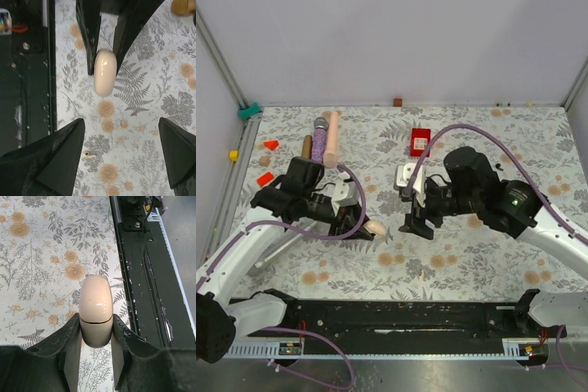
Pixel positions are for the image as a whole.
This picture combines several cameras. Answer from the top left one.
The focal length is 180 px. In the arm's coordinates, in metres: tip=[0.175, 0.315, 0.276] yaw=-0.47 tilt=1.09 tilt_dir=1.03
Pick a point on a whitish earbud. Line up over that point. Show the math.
Whitish earbud: pixel (89, 155)
Going straight down, the gripper lands at: (109, 131)
Error right in the picture ≈ -0.044 m
Error up in the picture ≈ -0.053 m
Picture right, in the arm's axes = (cos(yaw), sin(yaw)) = (cos(-0.47), sin(-0.47)) = (0.892, -0.453)
Picture up, in the arm's axes = (-sin(yaw), cos(yaw)) = (0.453, 0.892)
Move = error right * picture right + error up * picture up = -0.044 * (0.892, -0.453) + (-0.053) * (0.453, 0.892) = (-0.063, -0.027) m
Target = tip + move = (0.175, 0.315) + (-0.063, -0.027) = (0.112, 0.288) m
Length of the move = sqrt((-0.063)^2 + (-0.027)^2) = 0.069 m
Already lined up (within 0.02 m)? 0.069 >= 0.02, so no
